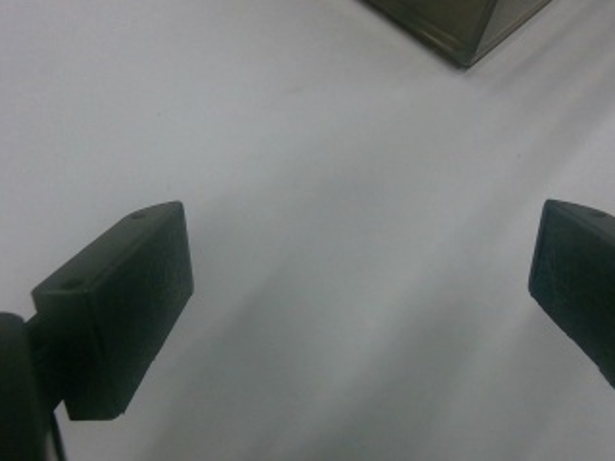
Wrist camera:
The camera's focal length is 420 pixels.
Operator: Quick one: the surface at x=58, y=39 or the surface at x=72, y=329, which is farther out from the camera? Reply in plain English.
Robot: Of the surface at x=72, y=329 and the surface at x=58, y=39, the more remote from the camera is the surface at x=58, y=39.
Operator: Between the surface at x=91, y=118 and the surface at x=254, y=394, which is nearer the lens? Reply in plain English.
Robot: Of the surface at x=254, y=394 and the surface at x=91, y=118, the shallower in depth is the surface at x=254, y=394.
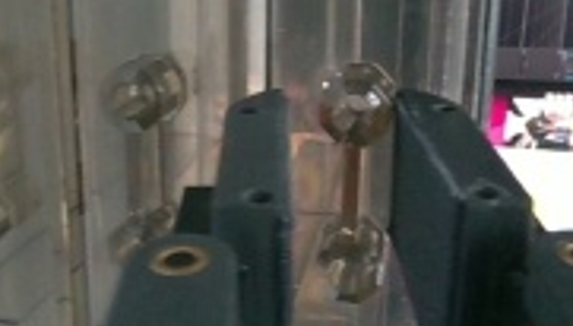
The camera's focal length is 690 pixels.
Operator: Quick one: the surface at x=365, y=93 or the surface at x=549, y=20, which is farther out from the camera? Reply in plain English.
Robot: Of the surface at x=549, y=20 and the surface at x=365, y=93, the more remote from the camera is the surface at x=549, y=20.
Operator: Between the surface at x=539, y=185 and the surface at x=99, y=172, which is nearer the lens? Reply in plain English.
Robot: Of the surface at x=99, y=172 and the surface at x=539, y=185, the shallower in depth is the surface at x=99, y=172.
